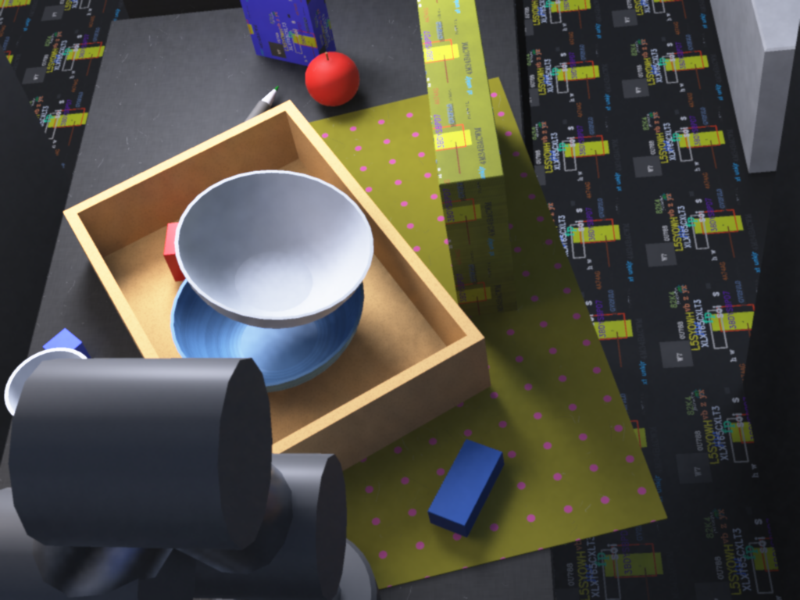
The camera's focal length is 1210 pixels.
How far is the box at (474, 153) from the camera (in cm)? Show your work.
Physical size ≈ 5.4 cm
Edge pixels: (436, 159), (499, 150)
Size in pixels = √((499 - 436)² + (159 - 150)²) = 64 px
Depth = focal length · physical size / size in pixels = 1210 · 5.4 / 64 = 102.1 cm
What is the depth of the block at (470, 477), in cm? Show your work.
Physical size ≈ 8.0 cm
Edge pixels: (445, 528), (486, 446)
Size in pixels = √((486 - 445)² + (528 - 446)²) = 92 px
Depth = focal length · physical size / size in pixels = 1210 · 8.0 / 92 = 105.2 cm
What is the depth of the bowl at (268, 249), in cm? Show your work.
Physical size ≈ 17.8 cm
Edge pixels: (175, 249), (373, 249)
Size in pixels = 373 - 175 = 198 px
Depth = focal length · physical size / size in pixels = 1210 · 17.8 / 198 = 108.8 cm
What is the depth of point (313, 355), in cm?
114.3
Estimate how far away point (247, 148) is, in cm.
126.7
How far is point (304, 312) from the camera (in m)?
1.115
